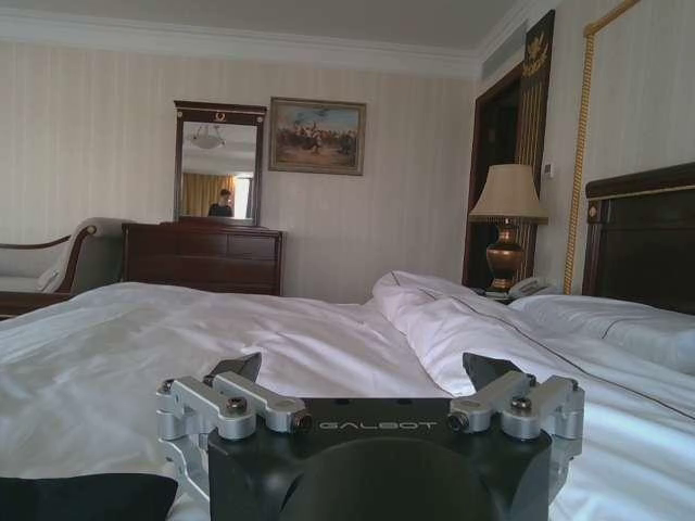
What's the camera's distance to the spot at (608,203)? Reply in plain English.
Approximately 1.86 metres.

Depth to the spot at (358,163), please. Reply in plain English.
Its depth is about 3.62 metres.

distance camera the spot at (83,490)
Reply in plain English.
Roughly 0.39 metres from the viewpoint.

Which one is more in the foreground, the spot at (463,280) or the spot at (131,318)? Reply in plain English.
The spot at (131,318) is nearer the lens.

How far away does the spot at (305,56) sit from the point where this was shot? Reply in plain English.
3.52 metres.

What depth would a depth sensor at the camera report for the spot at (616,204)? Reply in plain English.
Estimated at 1.82 metres.

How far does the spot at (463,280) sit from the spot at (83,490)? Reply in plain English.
About 3.53 metres apart.

